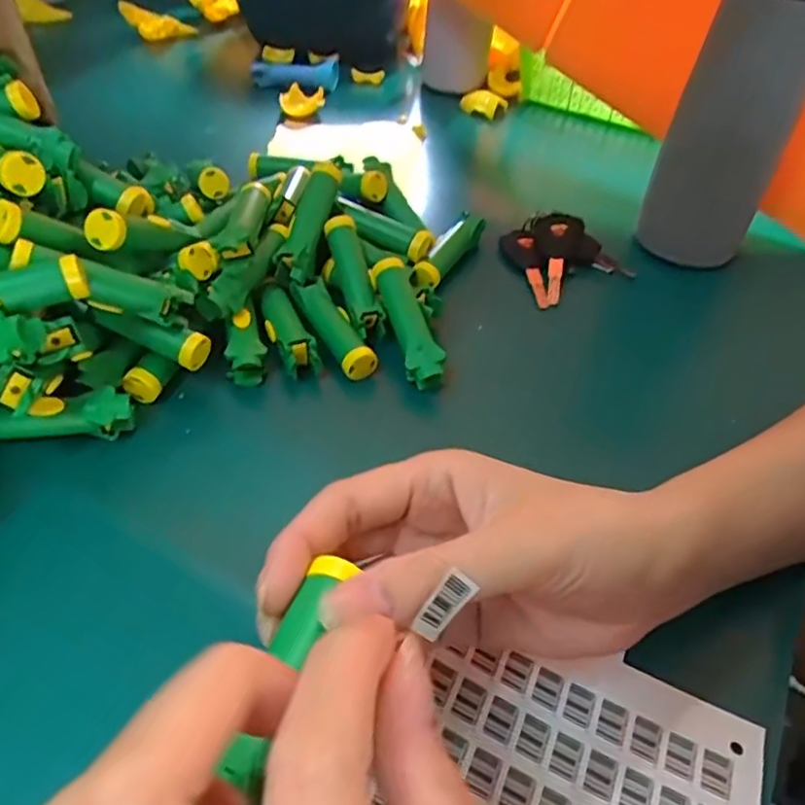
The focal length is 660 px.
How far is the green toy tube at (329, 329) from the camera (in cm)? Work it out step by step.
Endpoints: (293, 282), (362, 380)
Physical span ≈ 6.9 cm
Span in the image = √((362 - 293)² + (380 - 282)²) = 120 px
Depth = focal length · physical span / span in the image = 660 · 6.9 / 120 = 38.0 cm
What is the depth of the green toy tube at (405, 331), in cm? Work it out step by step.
Endpoints: (386, 257), (434, 386)
Physical span ≈ 7.9 cm
Span in the image = √((434 - 386)² + (386 - 257)²) = 138 px
Depth = focal length · physical span / span in the image = 660 · 7.9 / 138 = 37.8 cm
